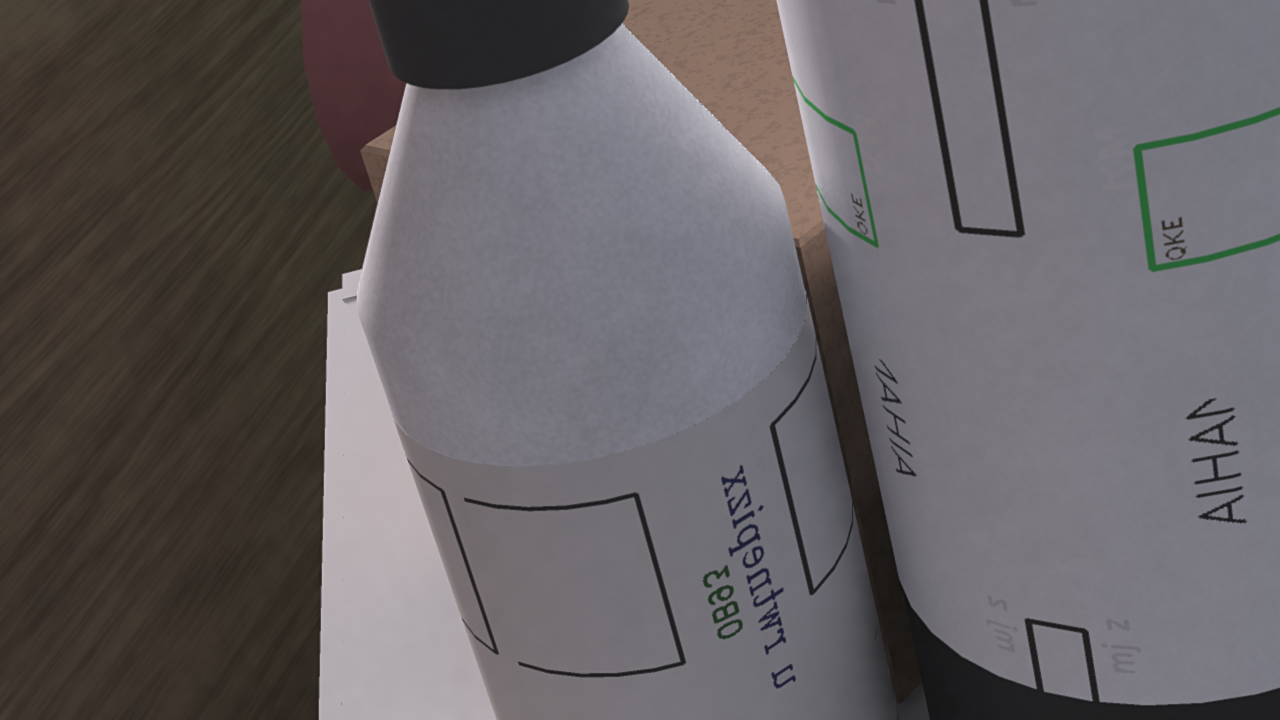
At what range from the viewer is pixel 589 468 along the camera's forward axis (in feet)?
0.875

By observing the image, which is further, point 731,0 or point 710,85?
point 731,0

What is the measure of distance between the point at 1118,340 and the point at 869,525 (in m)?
0.088

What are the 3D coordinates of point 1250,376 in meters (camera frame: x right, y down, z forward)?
(0.068, 0.002, 0.247)

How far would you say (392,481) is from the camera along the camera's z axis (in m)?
0.433

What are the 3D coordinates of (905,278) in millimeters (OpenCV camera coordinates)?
(31, -9, 256)

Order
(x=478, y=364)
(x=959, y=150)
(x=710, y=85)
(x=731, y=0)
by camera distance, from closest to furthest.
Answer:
(x=959, y=150) → (x=478, y=364) → (x=710, y=85) → (x=731, y=0)

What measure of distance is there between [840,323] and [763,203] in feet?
0.139

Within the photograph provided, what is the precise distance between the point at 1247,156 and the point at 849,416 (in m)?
0.095

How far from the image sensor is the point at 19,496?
3.103ft

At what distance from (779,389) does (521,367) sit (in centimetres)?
3.5

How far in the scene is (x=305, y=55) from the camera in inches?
34.75

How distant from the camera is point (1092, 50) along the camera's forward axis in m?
0.227

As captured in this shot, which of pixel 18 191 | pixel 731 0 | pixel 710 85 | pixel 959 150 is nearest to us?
pixel 959 150

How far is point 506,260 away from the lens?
25.9 cm

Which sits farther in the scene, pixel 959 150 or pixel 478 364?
pixel 478 364

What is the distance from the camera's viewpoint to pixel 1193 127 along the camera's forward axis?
23.1 cm

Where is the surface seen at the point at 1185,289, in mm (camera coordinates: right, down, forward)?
(59, -8, 241)

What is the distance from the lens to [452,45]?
0.831 feet

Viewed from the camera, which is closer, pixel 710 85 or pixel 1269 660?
pixel 1269 660

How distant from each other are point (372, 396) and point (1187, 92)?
26.2 cm

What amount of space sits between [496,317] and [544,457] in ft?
0.061

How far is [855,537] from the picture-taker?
0.987 ft
